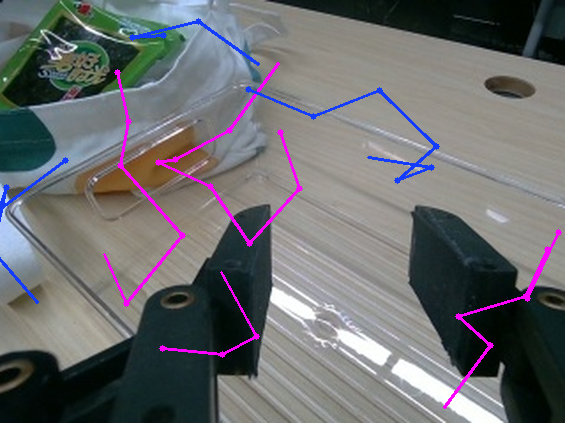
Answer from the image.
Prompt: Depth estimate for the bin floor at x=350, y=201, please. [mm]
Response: 279 millimeters

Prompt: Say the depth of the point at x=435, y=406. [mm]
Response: 175 millimeters

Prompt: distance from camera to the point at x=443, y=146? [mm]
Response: 316 millimeters

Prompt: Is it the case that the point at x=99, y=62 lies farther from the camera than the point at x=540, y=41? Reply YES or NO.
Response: NO

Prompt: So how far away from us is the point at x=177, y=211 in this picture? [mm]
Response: 285 millimeters

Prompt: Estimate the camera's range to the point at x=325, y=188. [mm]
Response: 292 millimeters

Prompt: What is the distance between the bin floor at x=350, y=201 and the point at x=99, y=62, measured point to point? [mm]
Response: 239 millimeters

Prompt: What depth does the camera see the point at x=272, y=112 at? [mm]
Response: 377 millimeters

